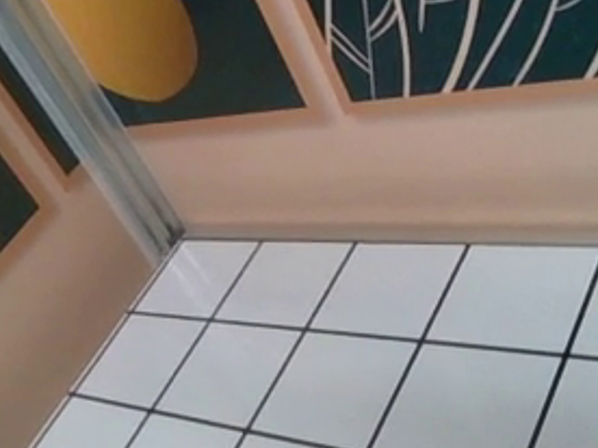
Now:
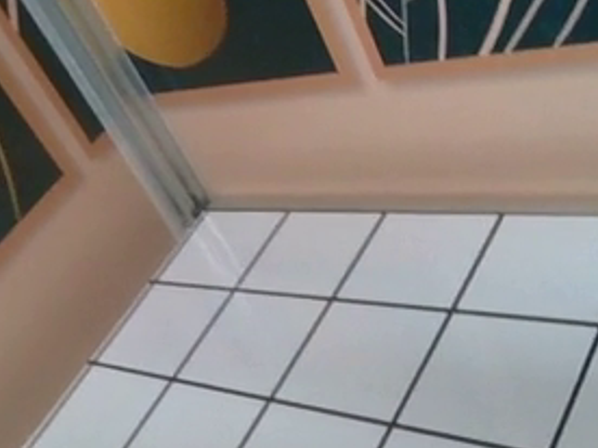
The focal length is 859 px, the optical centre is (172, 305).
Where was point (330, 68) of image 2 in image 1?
[299, 103]
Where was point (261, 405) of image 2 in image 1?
[237, 437]
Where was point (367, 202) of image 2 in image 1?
[338, 232]
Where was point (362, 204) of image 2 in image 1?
[334, 234]
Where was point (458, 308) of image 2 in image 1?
[427, 338]
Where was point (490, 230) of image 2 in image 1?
[457, 261]
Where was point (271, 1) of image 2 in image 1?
[241, 39]
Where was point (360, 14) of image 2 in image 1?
[327, 52]
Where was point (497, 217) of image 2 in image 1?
[464, 248]
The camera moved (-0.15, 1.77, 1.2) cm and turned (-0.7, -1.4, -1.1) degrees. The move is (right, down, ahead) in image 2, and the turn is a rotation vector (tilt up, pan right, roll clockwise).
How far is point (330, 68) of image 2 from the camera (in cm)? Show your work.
Match in image 1: (299, 103)
Lens distortion: small
Corrected for the turn = (299, 103) rotated by (0.7, 1.4, 1.1) degrees = (325, 94)
Parallax in y = 94 - 68 = 26 px
Pixels from centre = 94 - 305 = -211 px
Depth = (focal length * move down - pixels from centre * move ahead) / parallax = (859 * 1.77 - (-211) * 1.2) / 26 = (1520.43 - (-253.2)) / 26 = 1773.63 / 26 = 68.2 cm
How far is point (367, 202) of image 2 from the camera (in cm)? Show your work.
Match in image 1: (338, 232)
Lens distortion: small
Corrected for the turn = (338, 232) rotated by (0.7, 1.4, 1.1) degrees = (362, 224)
Parallax in y = 224 - 202 = 22 px
Pixels from centre = 224 - 305 = -81 px
Depth = (focal length * move down - pixels from centre * move ahead) / parallax = (859 * 1.77 - (-81) * 1.2) / 22 = (1520.43 - (-97.2)) / 22 = 1617.63 / 22 = 73.5 cm
